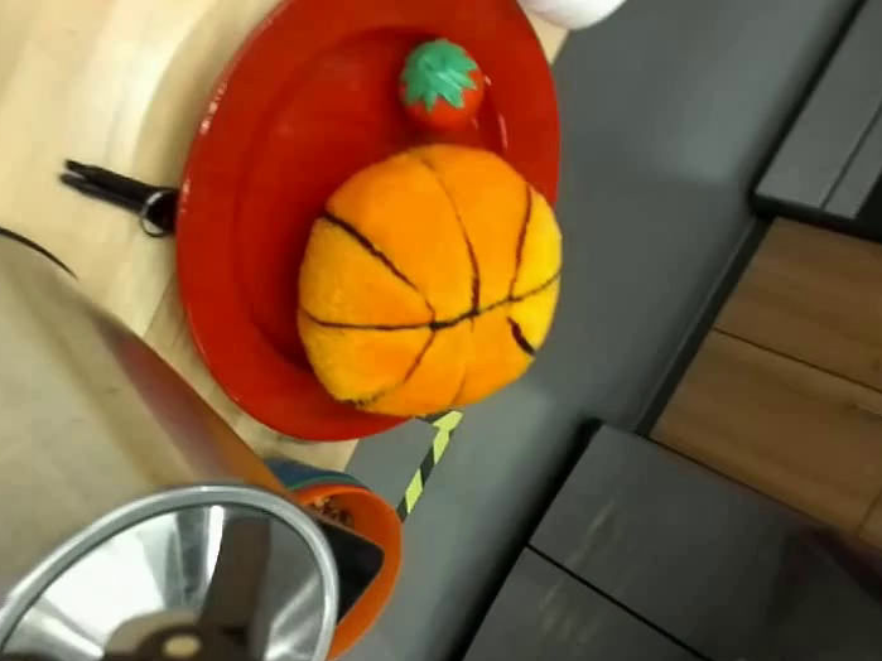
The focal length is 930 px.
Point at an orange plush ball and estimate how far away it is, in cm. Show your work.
Location: (430, 273)
Endpoints: (424, 416), (435, 144)
Apparent span = sqrt((435 - 424)^2 + (416 - 144)^2) = 272 px
Actual span ≈ 13.6 cm
Distance from the camera = focal length * actual span / apparent span = 930 * 13.6 / 272 = 46.5 cm
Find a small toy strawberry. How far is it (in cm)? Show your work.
Location: (441, 93)
Endpoints: (409, 53), (472, 117)
Apparent span = sqrt((472 - 409)^2 + (117 - 53)^2) = 90 px
Actual span ≈ 4.5 cm
Distance from the camera = focal length * actual span / apparent span = 930 * 4.5 / 90 = 46.5 cm
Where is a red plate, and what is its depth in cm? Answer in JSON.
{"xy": [252, 164], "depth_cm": 45.3}
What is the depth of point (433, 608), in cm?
265.2
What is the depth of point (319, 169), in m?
0.482
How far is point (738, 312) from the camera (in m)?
2.970
